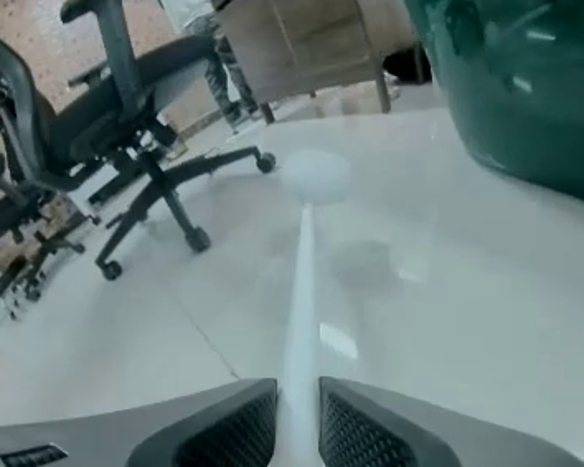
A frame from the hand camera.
Tell me which of point 388,45 and point 343,179 sits nearer to the lens.
point 343,179

point 388,139 vs point 220,91, which is further away
point 220,91

Checking: how far is point 378,132 from my camera right now?
130 centimeters

